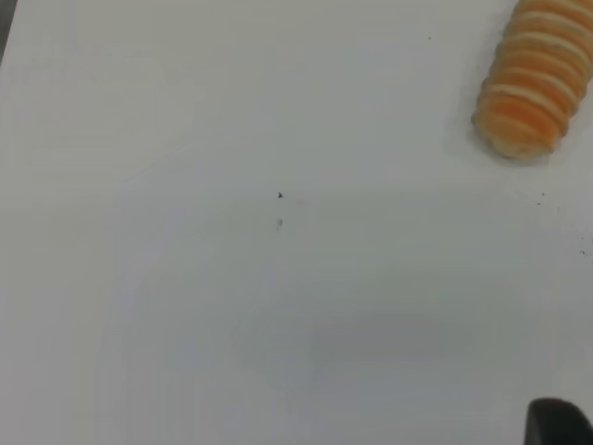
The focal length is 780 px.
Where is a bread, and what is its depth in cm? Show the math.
Position in the image: (549, 52)
Opposite edges: (499, 46), (587, 83)
Apparent size = √((587 − 499)² + (83 − 46)²) = 95 px
Real size ≈ 6.2 cm
Distance = focal length × real size / apparent size = 780 × 6.2 / 95 = 50.9 cm
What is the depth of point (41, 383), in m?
0.46
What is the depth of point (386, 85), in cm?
54.4
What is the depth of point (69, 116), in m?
0.55
